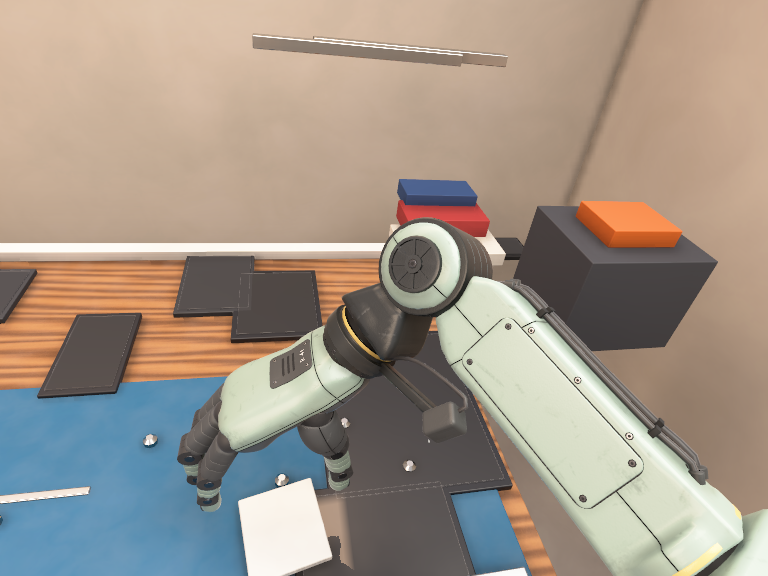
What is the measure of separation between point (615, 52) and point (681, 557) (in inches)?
53.55

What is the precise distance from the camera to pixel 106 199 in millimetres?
1238

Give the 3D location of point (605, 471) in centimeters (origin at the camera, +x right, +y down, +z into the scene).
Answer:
(12.5, 10.4, 26.8)

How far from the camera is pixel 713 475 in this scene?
1.03 metres

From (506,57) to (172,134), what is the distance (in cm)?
80.7

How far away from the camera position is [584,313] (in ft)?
2.42

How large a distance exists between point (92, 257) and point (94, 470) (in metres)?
0.45

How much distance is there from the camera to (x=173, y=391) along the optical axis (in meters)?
0.62

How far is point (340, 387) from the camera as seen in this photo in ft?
1.21

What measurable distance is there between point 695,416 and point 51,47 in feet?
5.37

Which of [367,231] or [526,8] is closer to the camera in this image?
[526,8]

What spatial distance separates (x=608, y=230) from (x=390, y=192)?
76.4 cm

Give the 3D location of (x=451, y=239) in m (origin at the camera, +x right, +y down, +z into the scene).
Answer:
(0.046, -0.033, 0.323)

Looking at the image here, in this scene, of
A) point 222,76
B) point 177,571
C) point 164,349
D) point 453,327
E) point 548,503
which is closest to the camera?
point 453,327

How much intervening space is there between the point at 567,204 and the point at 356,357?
1.36 metres

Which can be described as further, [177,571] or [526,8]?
[526,8]

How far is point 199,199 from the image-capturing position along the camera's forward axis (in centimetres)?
128.6

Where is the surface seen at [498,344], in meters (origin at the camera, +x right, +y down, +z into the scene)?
(0.074, 0.036, 0.305)

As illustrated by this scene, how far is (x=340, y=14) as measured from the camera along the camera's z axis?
1088mm

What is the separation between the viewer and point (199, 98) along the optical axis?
44.74 inches

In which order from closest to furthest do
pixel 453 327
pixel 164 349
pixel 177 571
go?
1. pixel 453 327
2. pixel 177 571
3. pixel 164 349

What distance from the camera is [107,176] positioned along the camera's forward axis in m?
1.20

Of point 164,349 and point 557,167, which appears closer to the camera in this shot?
point 164,349
